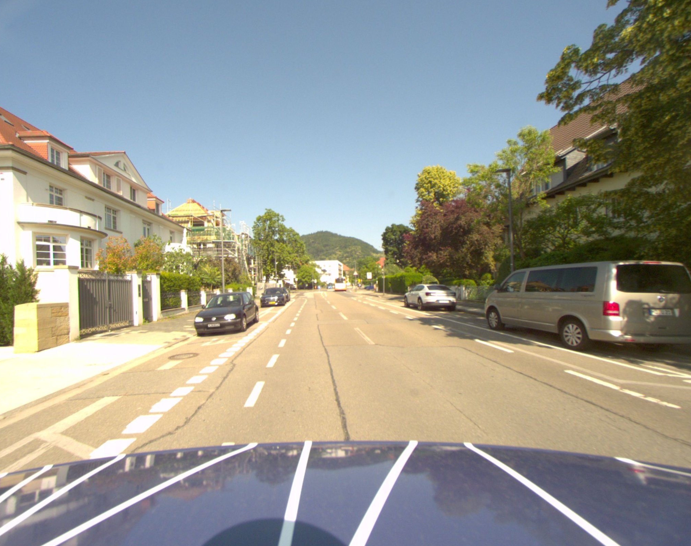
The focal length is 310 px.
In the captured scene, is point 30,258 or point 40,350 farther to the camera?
point 30,258

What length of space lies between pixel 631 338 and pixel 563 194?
19.0 meters

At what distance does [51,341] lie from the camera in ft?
24.9

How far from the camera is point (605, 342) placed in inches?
262

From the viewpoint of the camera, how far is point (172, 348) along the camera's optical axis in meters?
8.68

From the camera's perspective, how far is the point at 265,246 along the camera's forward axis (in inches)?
2476

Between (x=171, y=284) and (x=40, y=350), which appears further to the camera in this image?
(x=171, y=284)

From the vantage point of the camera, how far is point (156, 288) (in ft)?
43.9

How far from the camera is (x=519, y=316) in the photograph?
9121 mm

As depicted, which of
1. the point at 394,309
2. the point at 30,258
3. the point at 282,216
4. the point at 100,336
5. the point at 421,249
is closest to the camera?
the point at 100,336

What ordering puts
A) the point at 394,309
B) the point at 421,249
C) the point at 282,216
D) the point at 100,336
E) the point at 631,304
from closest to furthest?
the point at 631,304, the point at 100,336, the point at 394,309, the point at 421,249, the point at 282,216

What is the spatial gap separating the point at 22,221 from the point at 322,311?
16234 mm

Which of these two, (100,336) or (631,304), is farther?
(100,336)

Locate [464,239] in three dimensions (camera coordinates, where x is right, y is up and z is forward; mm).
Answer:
(8562, 2451, 24513)

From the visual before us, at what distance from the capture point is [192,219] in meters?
41.5

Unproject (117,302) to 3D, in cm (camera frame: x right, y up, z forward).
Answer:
(-867, -110, 1072)

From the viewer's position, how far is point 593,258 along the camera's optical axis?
1460cm

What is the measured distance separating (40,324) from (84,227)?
1123cm

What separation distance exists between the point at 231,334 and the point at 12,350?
607 centimetres

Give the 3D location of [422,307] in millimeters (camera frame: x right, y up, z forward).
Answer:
(3949, -1860, 17186)

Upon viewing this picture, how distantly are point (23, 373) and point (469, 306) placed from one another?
20.5m

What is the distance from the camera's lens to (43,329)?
737cm

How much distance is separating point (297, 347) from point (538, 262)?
1341 centimetres
